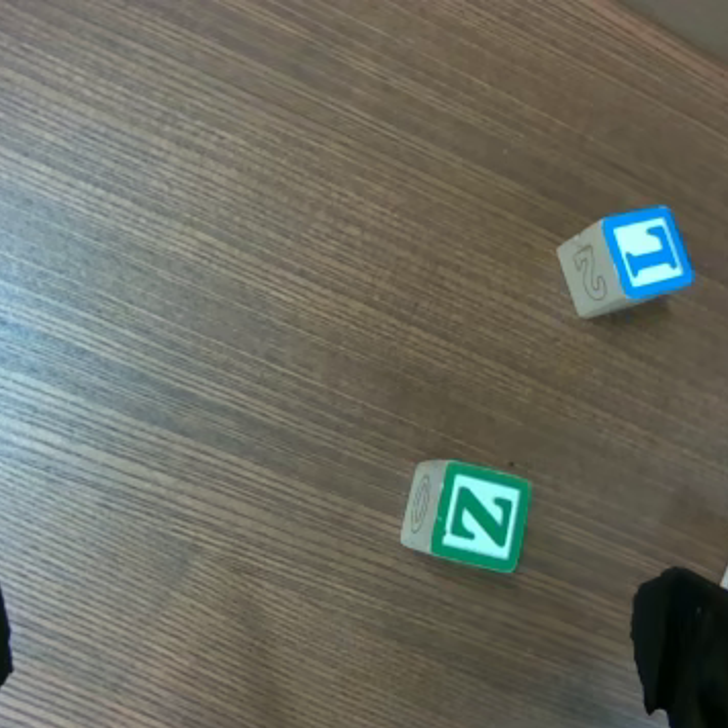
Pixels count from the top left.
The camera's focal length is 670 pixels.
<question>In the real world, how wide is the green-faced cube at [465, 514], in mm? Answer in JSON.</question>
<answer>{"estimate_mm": 38}</answer>
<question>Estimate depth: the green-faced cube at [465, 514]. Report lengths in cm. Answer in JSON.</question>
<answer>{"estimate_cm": 21}</answer>
